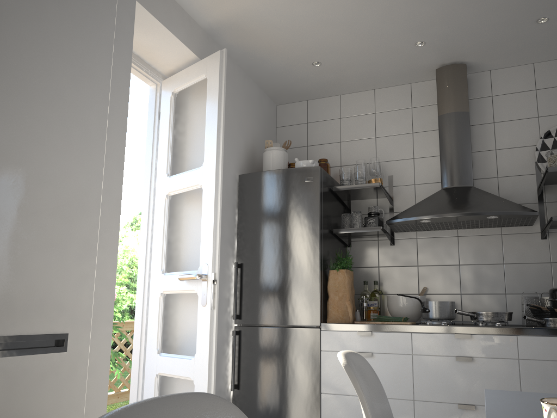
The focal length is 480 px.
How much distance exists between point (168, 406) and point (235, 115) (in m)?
2.93

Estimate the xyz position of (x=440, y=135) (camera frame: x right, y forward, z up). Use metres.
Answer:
(1.08, 3.21, 0.62)

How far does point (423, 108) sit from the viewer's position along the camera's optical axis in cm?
349

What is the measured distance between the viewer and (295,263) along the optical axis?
2.95 m

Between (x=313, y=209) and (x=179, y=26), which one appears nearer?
(x=179, y=26)

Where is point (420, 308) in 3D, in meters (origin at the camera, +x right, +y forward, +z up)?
(0.90, 3.05, -0.51)

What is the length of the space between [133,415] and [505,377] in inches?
96.2

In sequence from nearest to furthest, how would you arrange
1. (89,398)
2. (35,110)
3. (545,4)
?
1. (35,110)
2. (89,398)
3. (545,4)

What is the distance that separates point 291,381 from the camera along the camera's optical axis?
9.28 feet

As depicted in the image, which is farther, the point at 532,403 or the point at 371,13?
the point at 371,13

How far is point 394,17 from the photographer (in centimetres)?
277

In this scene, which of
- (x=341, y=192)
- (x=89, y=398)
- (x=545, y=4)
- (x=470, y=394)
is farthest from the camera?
(x=341, y=192)

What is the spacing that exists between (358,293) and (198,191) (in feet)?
4.52

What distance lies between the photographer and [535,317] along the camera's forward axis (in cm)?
270

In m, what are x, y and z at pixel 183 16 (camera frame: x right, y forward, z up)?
(-0.54, 2.71, 1.19)

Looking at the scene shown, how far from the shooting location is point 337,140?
3702 mm

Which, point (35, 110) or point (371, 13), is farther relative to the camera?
point (371, 13)

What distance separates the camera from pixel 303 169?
3035 millimetres

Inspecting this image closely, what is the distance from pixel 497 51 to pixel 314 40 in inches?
47.1

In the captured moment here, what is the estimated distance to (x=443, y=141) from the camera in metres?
3.19

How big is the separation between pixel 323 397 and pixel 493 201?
1527 mm

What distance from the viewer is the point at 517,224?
307cm

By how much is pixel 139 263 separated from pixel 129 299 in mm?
9329
